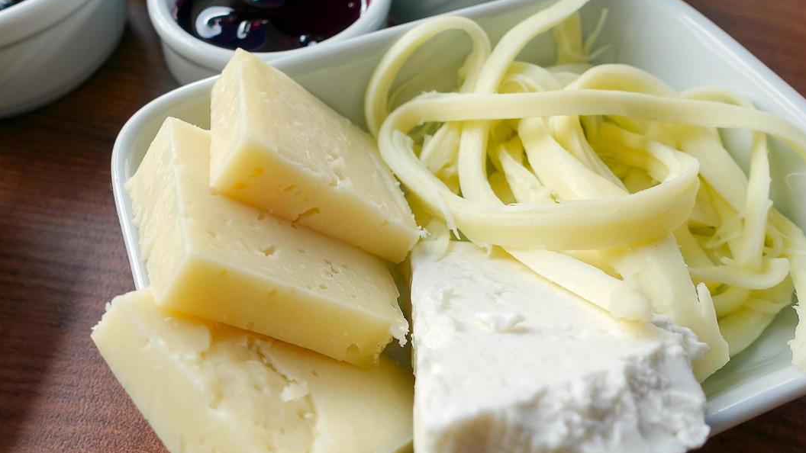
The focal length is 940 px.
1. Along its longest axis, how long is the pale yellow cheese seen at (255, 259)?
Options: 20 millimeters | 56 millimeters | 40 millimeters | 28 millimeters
56 millimeters
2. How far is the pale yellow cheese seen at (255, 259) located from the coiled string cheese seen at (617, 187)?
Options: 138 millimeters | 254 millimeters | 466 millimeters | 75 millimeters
75 millimeters
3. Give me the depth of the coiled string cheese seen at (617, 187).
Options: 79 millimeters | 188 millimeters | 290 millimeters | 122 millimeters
188 millimeters
